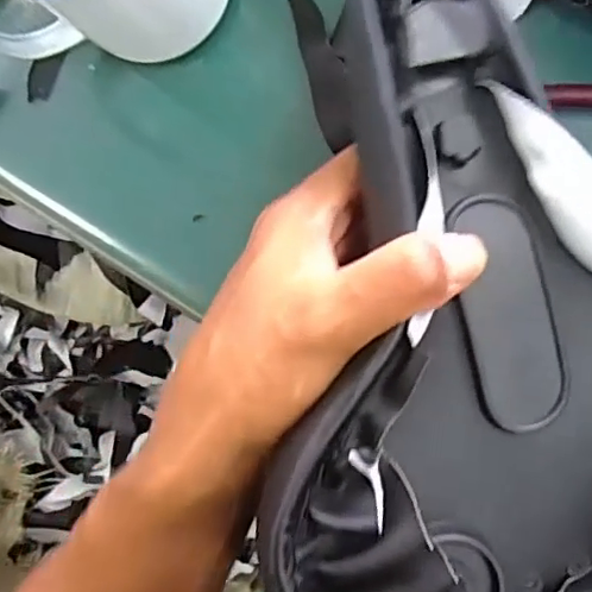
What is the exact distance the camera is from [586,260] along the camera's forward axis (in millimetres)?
205

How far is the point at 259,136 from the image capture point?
35.5cm

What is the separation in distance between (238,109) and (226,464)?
202mm

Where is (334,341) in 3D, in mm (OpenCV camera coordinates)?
(12, 13, 187)

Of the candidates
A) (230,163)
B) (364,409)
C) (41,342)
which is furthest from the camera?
(41,342)

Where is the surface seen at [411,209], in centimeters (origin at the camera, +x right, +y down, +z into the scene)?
(3.5, -2.5, 19.7)

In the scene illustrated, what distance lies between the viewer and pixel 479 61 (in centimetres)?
21.5

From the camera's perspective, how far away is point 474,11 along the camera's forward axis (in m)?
0.211

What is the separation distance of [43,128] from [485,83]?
0.765 feet

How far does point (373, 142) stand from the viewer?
209mm

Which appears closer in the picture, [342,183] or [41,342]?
[342,183]

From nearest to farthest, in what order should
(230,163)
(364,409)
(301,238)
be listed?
(364,409), (301,238), (230,163)

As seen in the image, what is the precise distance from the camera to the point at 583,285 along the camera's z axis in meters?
0.211

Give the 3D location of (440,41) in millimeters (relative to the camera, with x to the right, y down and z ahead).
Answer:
(46, -79, 210)

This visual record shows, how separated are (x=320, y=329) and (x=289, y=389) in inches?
0.78

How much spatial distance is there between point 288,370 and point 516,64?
11.9cm

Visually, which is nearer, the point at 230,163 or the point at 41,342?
the point at 230,163

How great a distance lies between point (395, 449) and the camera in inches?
8.24

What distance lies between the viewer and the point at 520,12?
0.960ft

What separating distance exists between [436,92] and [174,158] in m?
0.174

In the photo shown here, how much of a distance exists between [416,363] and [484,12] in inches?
4.46

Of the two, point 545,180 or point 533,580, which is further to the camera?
point 533,580

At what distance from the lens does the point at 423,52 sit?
21.0 cm
